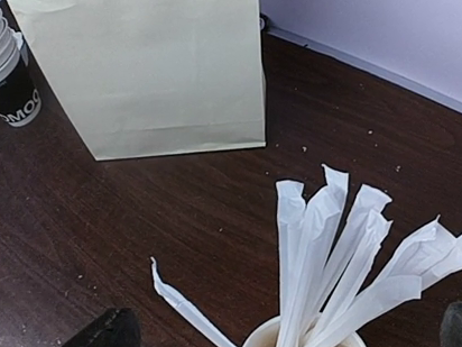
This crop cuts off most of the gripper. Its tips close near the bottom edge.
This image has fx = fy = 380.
tool tip to the cup near (x=260, y=343) (millimetres) = 162
